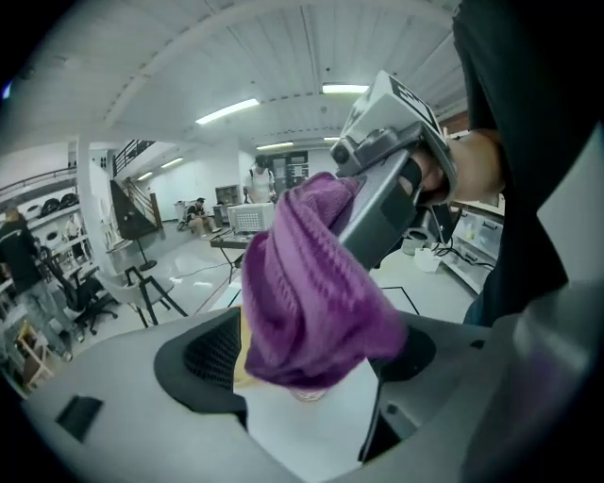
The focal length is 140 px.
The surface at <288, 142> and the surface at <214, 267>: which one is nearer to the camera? surface at <214, 267>
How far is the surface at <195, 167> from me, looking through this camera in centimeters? 402
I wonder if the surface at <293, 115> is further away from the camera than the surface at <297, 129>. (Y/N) N
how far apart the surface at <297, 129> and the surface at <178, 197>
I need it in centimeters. 512
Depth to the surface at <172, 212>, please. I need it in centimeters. 466
